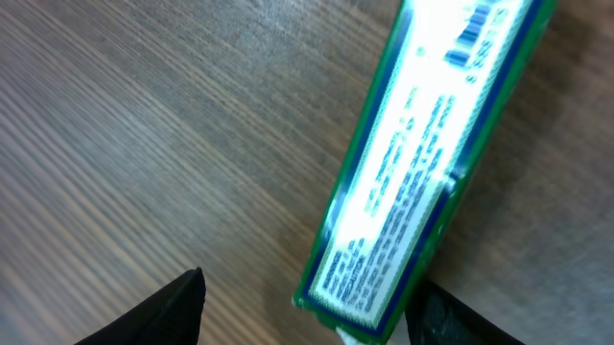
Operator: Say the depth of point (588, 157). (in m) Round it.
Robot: 0.08 meters
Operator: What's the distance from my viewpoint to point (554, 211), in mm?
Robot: 83 millimeters
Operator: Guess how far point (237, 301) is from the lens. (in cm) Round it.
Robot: 12 centimeters
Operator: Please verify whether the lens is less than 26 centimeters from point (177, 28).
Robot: yep
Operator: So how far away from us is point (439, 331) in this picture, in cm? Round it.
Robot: 7 centimeters
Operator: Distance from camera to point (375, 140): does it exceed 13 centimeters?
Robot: nope
